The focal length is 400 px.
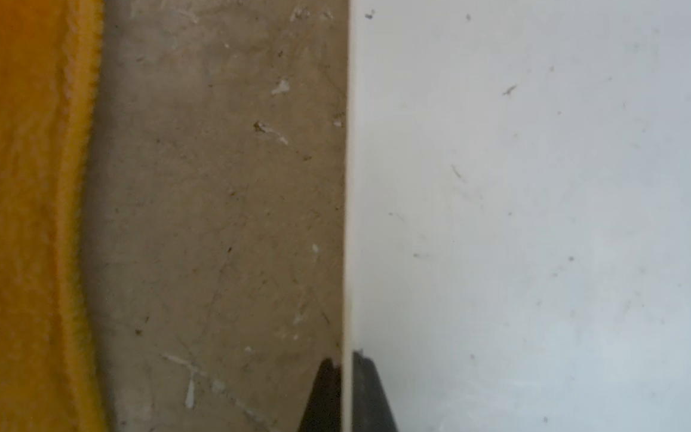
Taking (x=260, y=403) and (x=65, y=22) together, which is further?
(x=260, y=403)

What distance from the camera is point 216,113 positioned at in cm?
10.7

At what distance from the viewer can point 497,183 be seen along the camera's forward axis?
0.114 metres

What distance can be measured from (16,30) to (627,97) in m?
0.163

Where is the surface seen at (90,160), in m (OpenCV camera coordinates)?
(-0.066, -0.014, 0.104)

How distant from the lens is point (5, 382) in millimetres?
103

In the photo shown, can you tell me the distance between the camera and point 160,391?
11.5cm

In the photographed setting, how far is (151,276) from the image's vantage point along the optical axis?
111 mm

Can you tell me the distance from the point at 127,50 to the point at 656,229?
15.6cm

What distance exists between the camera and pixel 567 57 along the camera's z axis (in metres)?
0.112

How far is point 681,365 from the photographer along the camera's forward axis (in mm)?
121

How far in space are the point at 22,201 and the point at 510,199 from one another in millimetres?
126

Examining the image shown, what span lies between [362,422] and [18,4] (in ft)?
0.377

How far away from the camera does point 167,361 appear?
0.374ft

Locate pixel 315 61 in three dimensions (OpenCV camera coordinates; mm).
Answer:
(-8, -41, 109)

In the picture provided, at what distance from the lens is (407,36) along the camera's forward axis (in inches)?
4.24

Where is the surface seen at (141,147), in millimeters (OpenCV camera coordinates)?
(-54, -17, 106)

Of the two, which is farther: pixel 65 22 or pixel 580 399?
pixel 580 399

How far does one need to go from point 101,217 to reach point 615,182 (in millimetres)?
143

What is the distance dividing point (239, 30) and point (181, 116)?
2.7 centimetres
